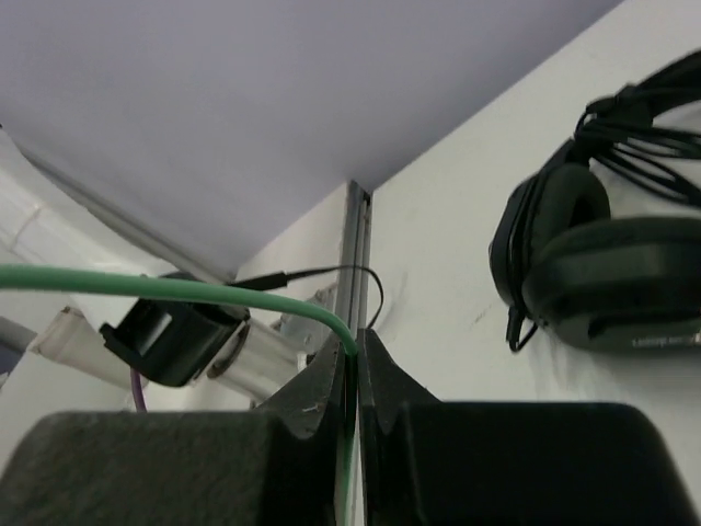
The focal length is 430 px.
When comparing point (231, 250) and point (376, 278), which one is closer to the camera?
point (376, 278)

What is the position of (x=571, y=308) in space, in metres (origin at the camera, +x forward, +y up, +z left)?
(0.189, -0.019, -0.095)

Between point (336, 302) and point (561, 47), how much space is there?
1.172ft

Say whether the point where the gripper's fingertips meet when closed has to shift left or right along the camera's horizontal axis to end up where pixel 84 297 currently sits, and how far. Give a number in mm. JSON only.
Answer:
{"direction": "left", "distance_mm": 201}

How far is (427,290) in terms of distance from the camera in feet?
1.188

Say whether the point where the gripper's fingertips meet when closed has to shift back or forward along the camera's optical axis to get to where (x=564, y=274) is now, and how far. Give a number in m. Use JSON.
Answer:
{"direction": "forward", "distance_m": 0.039}

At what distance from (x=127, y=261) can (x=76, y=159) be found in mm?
391

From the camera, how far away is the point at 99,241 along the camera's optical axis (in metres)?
0.323

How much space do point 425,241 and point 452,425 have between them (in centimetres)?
37.8

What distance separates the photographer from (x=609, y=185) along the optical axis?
0.910 feet

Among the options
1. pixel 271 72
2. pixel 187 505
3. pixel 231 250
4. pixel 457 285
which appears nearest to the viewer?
pixel 187 505

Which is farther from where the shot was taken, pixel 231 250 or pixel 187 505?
pixel 231 250

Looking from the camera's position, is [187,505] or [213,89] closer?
[187,505]

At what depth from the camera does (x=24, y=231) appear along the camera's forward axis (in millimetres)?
314

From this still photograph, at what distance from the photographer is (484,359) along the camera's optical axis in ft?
0.921

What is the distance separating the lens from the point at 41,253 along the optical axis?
31.5 centimetres

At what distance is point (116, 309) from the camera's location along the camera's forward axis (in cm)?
31.6

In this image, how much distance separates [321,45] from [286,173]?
179 mm

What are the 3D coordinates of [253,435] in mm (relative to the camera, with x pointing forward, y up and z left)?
(33, -13, 8)

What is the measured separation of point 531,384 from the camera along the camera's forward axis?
0.812 feet

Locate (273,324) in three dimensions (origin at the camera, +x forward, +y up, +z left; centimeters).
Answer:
(51.5, -7.0, 9.9)

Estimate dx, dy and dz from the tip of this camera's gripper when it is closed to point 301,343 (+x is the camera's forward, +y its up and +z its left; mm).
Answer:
(273, -52, 51)

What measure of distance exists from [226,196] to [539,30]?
1.474ft

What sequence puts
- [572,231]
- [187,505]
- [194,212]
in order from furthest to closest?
[194,212] → [572,231] → [187,505]

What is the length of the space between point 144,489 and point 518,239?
0.219m

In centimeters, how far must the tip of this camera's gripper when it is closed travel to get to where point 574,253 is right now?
10.8

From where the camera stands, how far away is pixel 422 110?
0.516 metres
